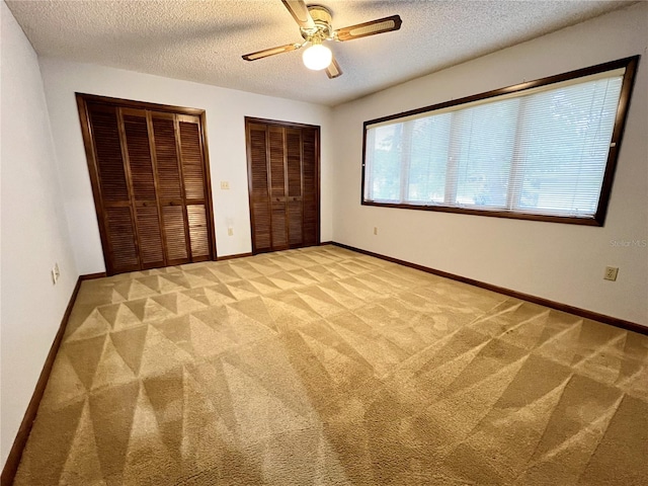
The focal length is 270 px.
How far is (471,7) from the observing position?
192 centimetres

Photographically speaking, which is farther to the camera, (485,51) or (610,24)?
(485,51)

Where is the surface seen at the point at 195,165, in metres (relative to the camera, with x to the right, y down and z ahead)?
(-1.74, -1.05, 3.64)

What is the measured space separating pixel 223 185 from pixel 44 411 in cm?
300

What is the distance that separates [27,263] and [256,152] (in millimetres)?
2968

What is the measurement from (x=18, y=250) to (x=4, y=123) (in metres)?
0.80

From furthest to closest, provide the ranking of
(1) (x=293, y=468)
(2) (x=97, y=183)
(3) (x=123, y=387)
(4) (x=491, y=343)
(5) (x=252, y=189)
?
(5) (x=252, y=189)
(2) (x=97, y=183)
(4) (x=491, y=343)
(3) (x=123, y=387)
(1) (x=293, y=468)

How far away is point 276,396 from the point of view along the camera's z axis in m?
1.45

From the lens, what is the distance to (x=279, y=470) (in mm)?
1072

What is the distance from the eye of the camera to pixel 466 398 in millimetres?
1441

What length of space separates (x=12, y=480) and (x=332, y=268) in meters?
2.95

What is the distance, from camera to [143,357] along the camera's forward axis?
1.76 metres

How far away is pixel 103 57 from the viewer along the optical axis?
8.91ft

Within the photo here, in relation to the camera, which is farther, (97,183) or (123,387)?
(97,183)

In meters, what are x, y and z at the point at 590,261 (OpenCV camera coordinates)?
(2.22, 0.16, 2.23)

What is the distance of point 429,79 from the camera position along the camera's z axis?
10.3 feet

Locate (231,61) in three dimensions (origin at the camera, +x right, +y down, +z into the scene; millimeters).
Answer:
(-969, -1902, 2807)

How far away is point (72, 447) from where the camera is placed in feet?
3.81

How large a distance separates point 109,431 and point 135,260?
2.72 meters

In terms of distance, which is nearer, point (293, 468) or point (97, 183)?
point (293, 468)

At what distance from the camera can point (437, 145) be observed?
125 inches

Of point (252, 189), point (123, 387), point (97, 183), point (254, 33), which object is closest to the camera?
point (123, 387)

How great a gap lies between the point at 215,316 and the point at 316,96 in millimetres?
3367
